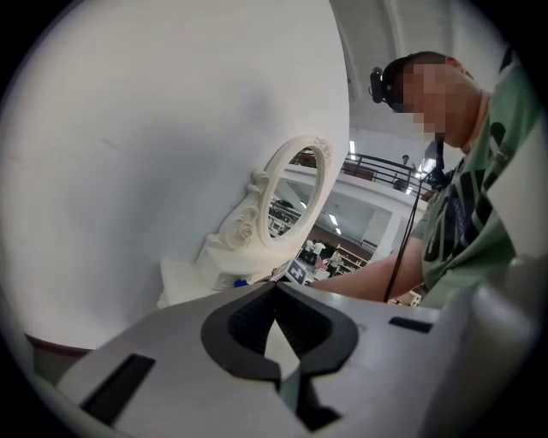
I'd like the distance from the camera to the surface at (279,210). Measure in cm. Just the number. 418.5
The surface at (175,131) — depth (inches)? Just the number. 10.1
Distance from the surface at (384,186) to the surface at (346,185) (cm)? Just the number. 88.6
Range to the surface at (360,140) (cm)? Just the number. 366.7
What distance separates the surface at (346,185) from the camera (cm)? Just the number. 284.4
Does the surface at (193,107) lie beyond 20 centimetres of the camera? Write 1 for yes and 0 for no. 1
